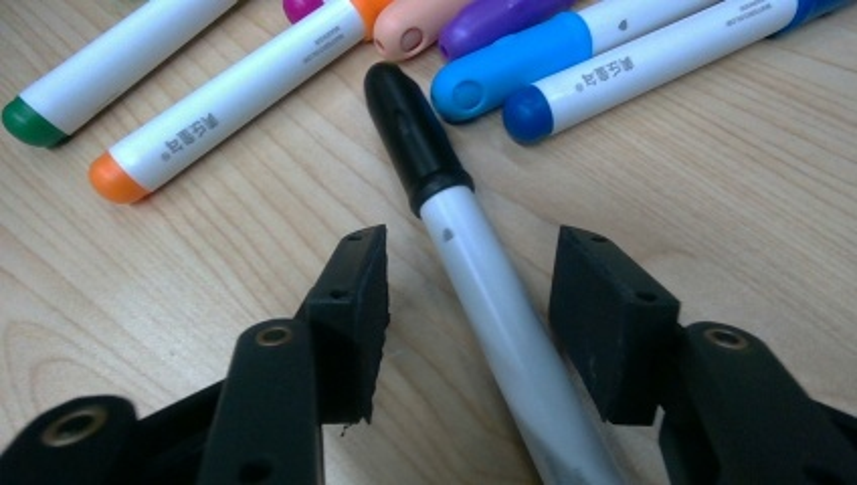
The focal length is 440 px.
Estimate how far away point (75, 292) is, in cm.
11.9
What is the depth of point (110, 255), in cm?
12.3
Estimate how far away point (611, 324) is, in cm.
7.0
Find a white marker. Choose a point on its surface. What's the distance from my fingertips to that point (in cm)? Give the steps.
Where the fingertips would meet: pixel (462, 267), depth: about 11.2 cm
White marker: pixel (597, 85), depth: about 11.9 cm
Ahead = object depth - fingertip depth = 11.9 - 11.2 = 0.7 cm
Right of the fingertips: about 3.7 cm
Down from the fingertips: about -4.9 cm
Distance = sqrt(ahead^2 + right^2 + down^2) = sqrt(0.7^2 + 3.7^2 + (-4.9)^2) = 6.2 cm
